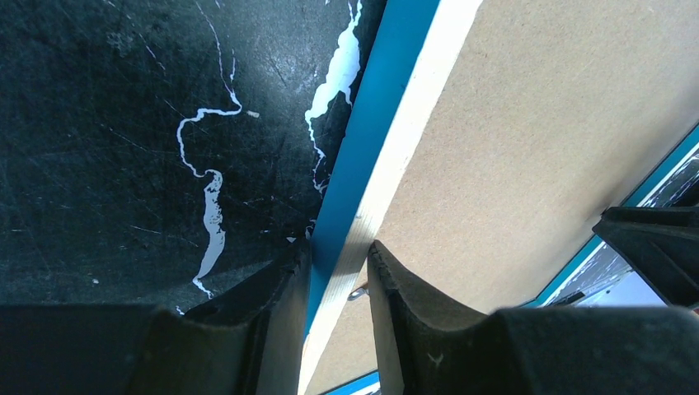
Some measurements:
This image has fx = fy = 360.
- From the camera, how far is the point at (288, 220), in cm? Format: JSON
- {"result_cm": 13.5}
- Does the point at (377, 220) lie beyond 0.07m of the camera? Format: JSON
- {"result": true}
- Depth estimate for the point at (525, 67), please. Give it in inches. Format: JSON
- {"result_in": 5.5}
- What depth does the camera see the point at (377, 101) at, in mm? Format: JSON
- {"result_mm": 108}
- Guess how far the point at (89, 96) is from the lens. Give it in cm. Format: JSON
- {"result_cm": 7.8}
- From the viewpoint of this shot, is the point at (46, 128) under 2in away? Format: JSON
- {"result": false}
